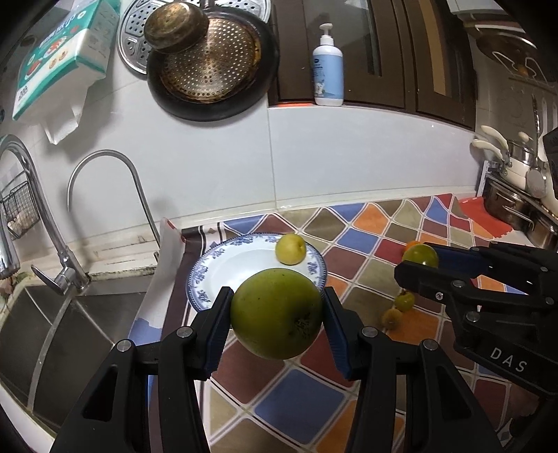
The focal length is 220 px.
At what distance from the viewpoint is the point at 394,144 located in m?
0.403

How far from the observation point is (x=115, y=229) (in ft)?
1.306

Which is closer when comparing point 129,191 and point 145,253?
point 129,191

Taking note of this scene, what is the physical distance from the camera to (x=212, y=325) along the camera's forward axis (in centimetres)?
8.1

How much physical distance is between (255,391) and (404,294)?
0.732ft

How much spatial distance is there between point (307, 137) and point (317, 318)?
14.19 inches

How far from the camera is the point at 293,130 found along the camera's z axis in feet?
1.194

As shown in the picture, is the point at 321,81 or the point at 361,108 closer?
the point at 321,81

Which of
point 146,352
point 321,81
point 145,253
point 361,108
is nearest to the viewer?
point 146,352

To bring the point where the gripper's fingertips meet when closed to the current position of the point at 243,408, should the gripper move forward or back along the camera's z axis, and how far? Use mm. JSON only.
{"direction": "forward", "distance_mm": 36}

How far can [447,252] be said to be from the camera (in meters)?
0.117

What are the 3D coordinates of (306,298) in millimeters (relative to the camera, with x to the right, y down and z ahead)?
(14, 29, 98)

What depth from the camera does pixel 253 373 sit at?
203 mm

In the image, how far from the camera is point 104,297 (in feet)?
1.082

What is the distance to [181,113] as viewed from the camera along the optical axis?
0.296 m

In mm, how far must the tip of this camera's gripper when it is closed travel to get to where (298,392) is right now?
139

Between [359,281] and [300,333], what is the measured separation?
249 millimetres

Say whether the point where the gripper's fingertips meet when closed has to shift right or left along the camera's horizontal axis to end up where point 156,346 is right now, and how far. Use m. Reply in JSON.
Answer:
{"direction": "left", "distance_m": 0.049}

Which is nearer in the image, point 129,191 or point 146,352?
point 146,352

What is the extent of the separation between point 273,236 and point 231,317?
31.8 centimetres

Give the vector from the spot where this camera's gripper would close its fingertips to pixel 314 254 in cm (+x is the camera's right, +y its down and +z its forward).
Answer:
(6.3, -0.5, 22.6)

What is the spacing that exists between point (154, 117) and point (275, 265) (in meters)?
0.351

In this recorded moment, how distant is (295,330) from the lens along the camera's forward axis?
9.0 centimetres

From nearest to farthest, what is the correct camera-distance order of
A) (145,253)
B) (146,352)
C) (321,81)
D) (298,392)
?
(146,352) < (298,392) < (321,81) < (145,253)

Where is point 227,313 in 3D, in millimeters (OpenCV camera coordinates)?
(-24, 37, 98)

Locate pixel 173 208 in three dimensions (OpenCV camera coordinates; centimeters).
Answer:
(-21.2, -5.9, 40.4)

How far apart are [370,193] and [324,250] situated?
0.646ft
